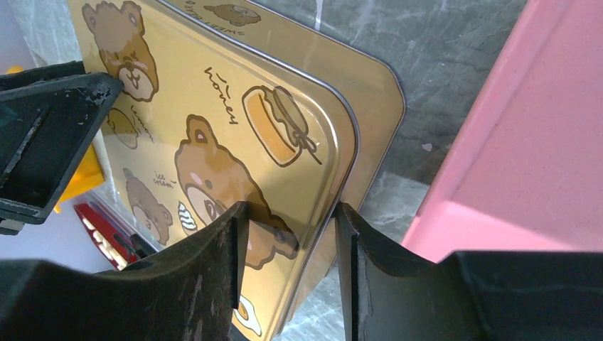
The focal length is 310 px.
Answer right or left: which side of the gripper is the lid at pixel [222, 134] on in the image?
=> left
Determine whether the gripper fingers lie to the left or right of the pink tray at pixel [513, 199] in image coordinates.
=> left
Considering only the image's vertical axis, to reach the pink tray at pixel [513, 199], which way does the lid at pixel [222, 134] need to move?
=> down
